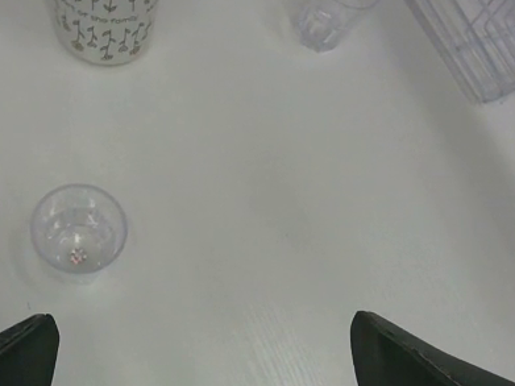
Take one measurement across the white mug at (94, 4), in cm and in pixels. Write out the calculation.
True span ≈ 8.2 cm
Opposite edges: (54, 4), (157, 4)
Apparent span = 157 − 54 = 103 px
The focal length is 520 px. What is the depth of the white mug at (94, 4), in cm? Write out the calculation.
Depth = focal length × true span / apparent span = 520 × 8.2 / 103 = 41.4 cm
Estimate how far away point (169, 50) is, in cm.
47.9
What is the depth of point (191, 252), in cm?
43.0
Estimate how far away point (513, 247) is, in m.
0.50
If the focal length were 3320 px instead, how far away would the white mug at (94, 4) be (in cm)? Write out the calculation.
Depth = focal length × true span / apparent span = 3320 × 8.2 / 103 = 264.3 cm
